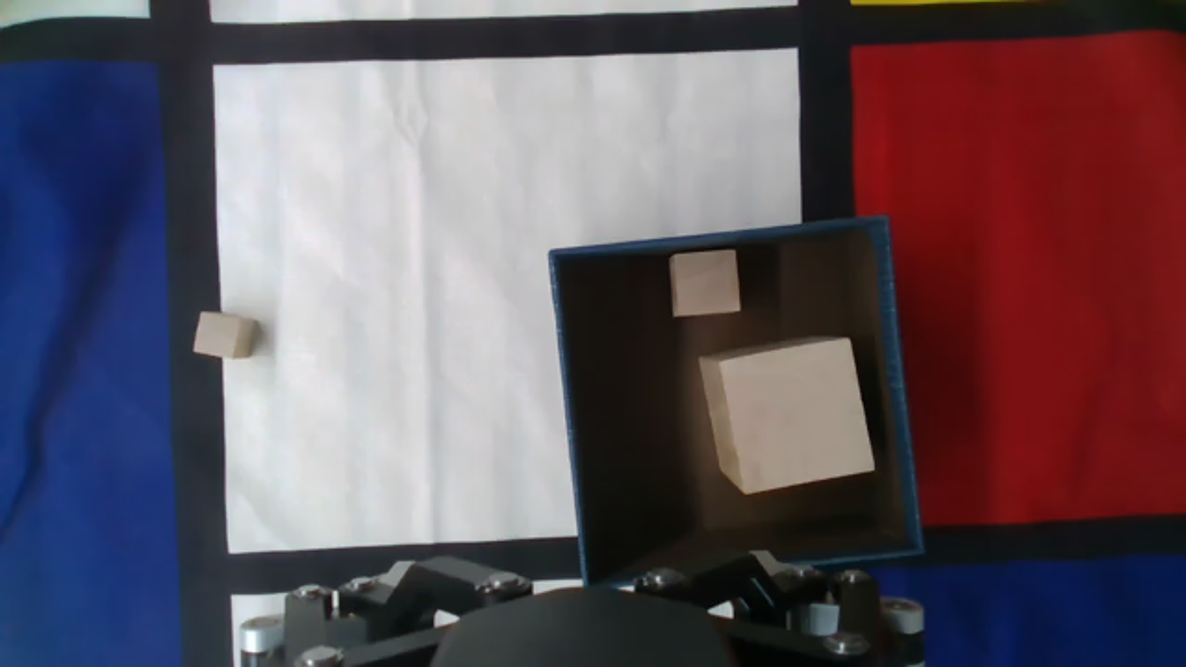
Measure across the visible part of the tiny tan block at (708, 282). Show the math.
Real size ≈ 3.1 cm
Edges: (671, 286), (737, 280)
Size in the image = √((737 − 671)² + (286 − 280)²) = 66 px
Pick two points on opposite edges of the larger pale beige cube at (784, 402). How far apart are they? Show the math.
Real size ≈ 6.1 cm
Edges: (774, 344), (800, 483)
Size in the image = √((800 − 774)² + (483 − 344)²) = 141 px
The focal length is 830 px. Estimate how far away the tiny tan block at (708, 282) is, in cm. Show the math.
Depth = focal length × real size ÷ size in the image = 830 × 3.1 ÷ 66 = 39.0 cm
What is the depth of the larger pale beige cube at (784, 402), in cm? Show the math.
Depth = focal length × real size ÷ size in the image = 830 × 6.1 ÷ 141 = 35.9 cm
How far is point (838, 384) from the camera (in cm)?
36.4
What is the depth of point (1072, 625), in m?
0.428
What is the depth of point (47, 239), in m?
0.415
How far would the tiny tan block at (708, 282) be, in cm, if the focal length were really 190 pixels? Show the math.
Depth = focal length × real size ÷ size in the image = 190 × 3.1 ÷ 66 = 8.9 cm
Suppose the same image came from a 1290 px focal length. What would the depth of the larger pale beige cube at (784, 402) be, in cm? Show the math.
Depth = focal length × real size ÷ size in the image = 1290 × 6.1 ÷ 141 = 55.8 cm
